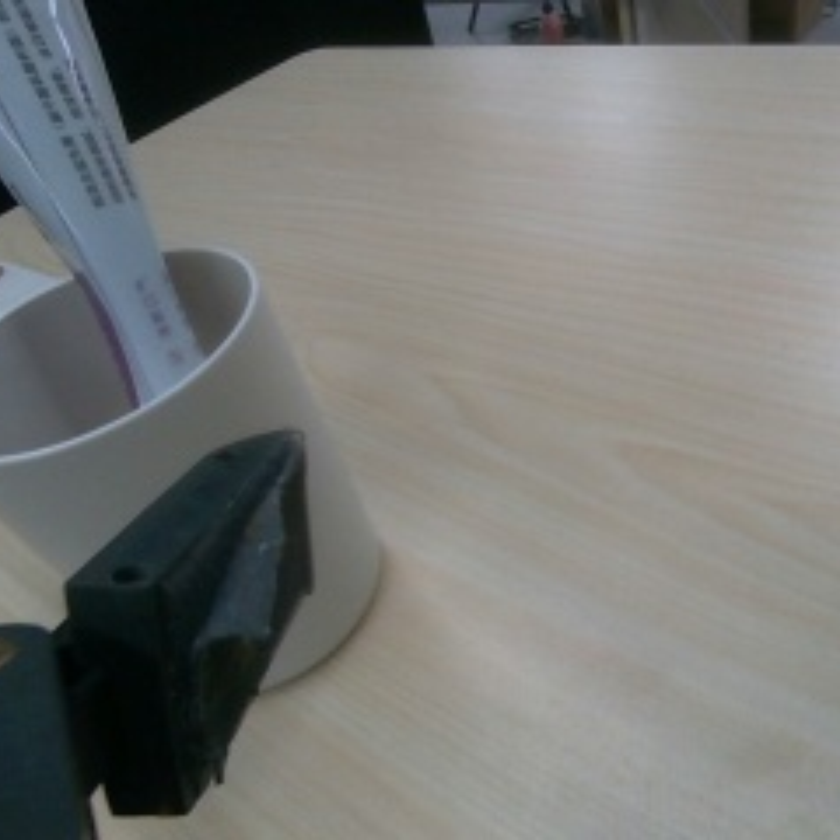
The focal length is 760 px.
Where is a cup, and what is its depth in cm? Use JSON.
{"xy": [29, 425], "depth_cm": 18.4}
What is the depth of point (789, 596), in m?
0.195
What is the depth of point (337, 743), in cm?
19.1
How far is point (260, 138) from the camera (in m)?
0.532
